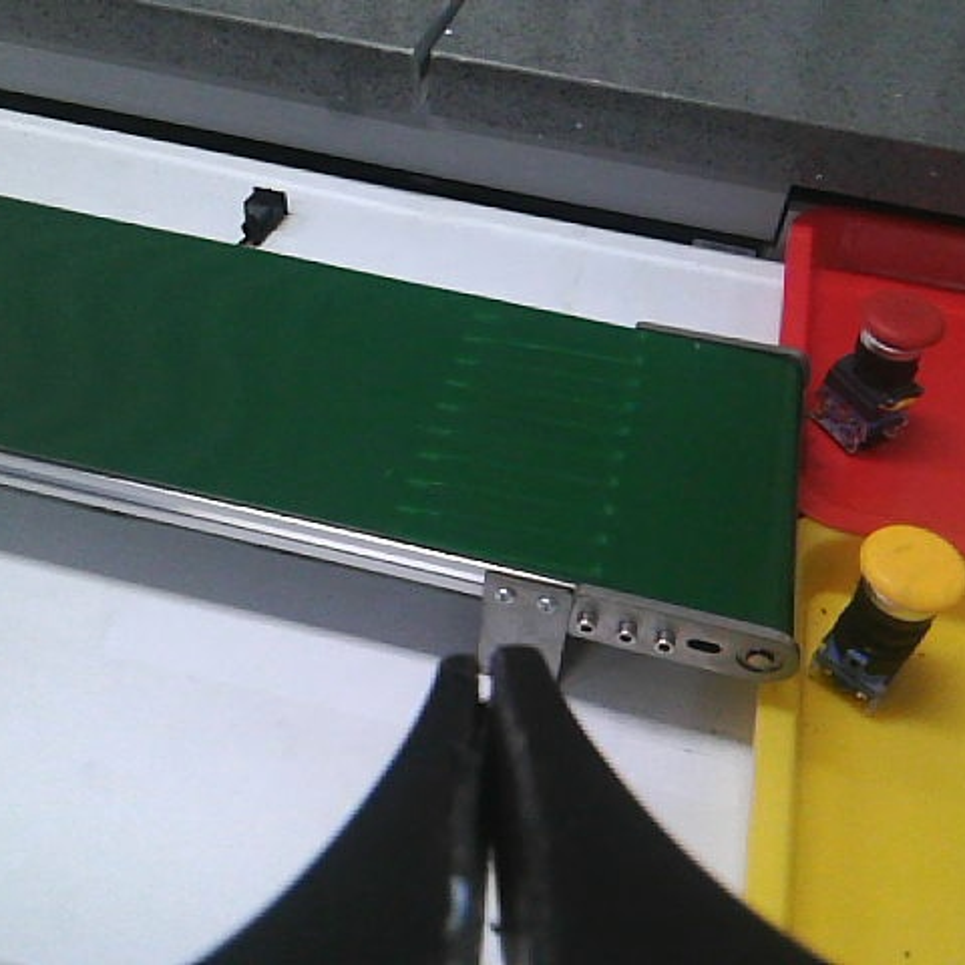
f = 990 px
> Hit the yellow button at (917, 573) from its left side, as seen in the image: would it move toward the picture's middle?
No.
> Moving your eyes downward from the top of the picture, which do you hit first: the red cap at (899, 320) or the yellow button at (917, 573)?
The red cap.
> Where should a robot be, right or left of the yellow tray at (947, 825), to pull it away from the side edge of the picture it's nearest?
Left.
> If the image is covered over from the bottom upward, is the yellow button at (917, 573) hidden before the red cap at (899, 320)?
Yes.
> Is the yellow tray at (947, 825) closer to the image's right edge than to its left edge?
Yes.
